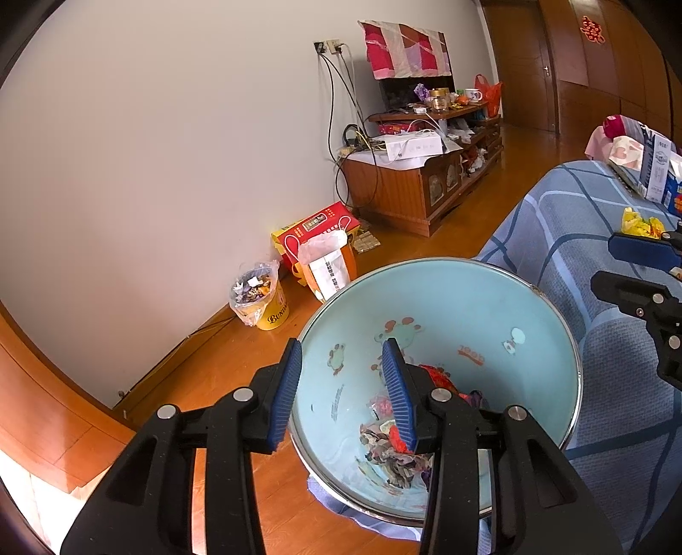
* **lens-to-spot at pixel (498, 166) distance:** 1.72m.
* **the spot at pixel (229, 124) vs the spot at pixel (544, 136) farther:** The spot at pixel (544, 136).
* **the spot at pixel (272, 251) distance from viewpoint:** 1.25m.
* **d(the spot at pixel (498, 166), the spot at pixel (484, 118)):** 0.45m.
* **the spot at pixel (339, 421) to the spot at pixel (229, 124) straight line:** 1.13m.
